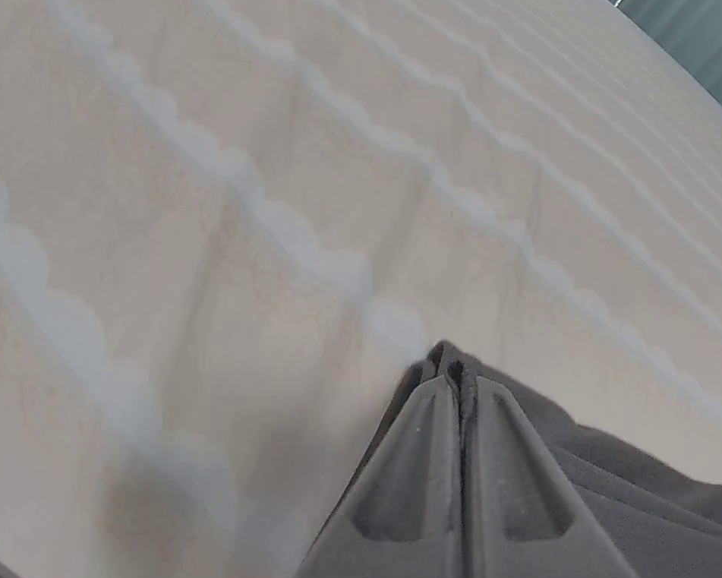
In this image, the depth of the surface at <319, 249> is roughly 15.1 cm.
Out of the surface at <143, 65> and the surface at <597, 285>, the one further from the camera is the surface at <597, 285>.
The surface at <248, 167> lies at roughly 15.5 cm from the camera.
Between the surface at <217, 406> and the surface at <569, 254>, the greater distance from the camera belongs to the surface at <569, 254>.
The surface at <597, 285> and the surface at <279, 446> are 17.5 cm apart.
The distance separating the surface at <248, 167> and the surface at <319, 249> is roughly 4.5 cm.
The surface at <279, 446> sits 11.9 cm from the camera.
